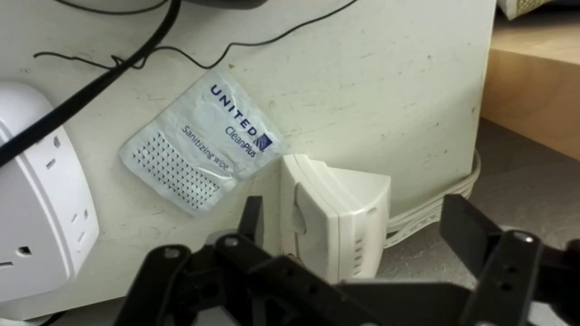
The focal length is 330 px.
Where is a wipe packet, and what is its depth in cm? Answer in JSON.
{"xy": [203, 140], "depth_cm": 18.7}
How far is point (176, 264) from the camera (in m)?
0.101
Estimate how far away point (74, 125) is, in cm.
17.8
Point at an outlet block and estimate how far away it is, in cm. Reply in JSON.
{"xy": [38, 203], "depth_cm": 15.1}
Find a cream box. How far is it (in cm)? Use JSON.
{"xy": [317, 221], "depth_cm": 18.3}
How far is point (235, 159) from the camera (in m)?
0.199
